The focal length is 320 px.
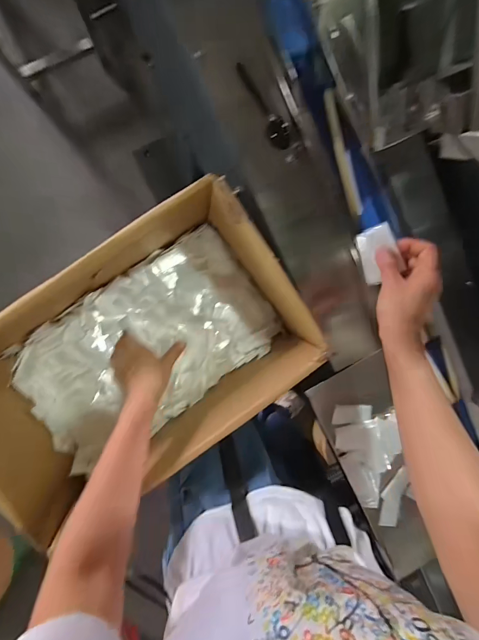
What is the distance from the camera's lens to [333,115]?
47.3 cm

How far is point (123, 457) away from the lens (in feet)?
1.285

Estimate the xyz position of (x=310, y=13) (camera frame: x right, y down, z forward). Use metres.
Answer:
(0.100, -0.433, 0.454)

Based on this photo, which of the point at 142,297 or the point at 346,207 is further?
the point at 142,297

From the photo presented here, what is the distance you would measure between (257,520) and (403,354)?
27.7 centimetres

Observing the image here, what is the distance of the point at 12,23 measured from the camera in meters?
1.073

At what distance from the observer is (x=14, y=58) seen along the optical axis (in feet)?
3.708

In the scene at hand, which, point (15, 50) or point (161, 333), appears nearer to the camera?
point (161, 333)

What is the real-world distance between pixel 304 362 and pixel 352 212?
24.4 centimetres

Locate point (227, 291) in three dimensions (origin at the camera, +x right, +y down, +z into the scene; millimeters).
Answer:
(-24, -56, 636)

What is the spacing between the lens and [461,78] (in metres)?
0.253

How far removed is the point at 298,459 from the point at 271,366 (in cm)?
22.1

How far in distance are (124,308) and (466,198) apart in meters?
0.608

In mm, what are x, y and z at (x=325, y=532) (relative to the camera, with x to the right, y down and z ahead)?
(112, 277, 424)

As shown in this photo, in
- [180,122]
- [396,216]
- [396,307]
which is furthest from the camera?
[180,122]

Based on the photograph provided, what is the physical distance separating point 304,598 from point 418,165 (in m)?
0.573

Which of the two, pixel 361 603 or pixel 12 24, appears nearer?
pixel 361 603

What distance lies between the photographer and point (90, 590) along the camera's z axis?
12.12 inches

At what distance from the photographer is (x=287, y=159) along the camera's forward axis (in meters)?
0.485

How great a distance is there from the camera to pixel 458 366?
54.4 centimetres

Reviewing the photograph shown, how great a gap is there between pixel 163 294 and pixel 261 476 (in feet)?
1.208

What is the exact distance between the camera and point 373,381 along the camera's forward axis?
1.744 ft

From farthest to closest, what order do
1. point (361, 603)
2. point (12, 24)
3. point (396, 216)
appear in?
point (12, 24)
point (396, 216)
point (361, 603)
